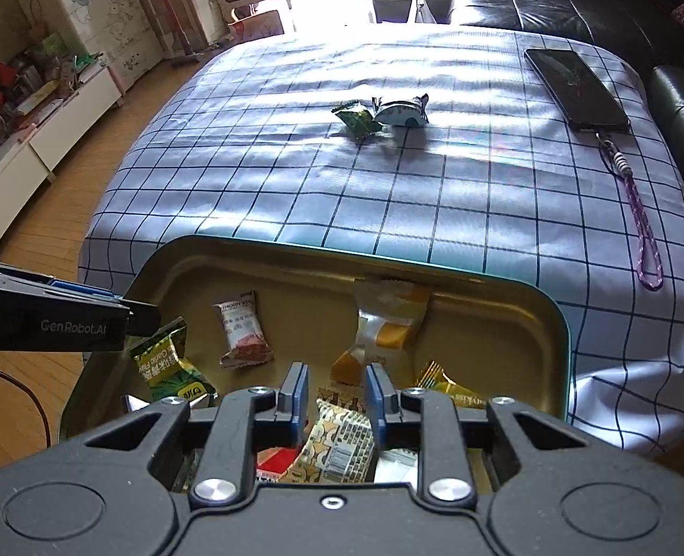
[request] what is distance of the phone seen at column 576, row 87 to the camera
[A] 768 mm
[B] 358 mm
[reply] B
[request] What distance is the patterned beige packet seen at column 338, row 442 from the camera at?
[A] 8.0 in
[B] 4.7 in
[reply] A
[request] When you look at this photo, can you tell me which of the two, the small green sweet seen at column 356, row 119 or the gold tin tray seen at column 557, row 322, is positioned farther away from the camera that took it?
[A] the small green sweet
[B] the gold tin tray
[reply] A
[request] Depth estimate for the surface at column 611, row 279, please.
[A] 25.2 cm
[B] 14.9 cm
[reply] A
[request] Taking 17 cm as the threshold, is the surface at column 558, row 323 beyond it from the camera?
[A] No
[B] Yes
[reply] B
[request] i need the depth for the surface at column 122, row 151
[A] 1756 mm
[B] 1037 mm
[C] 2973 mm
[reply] A
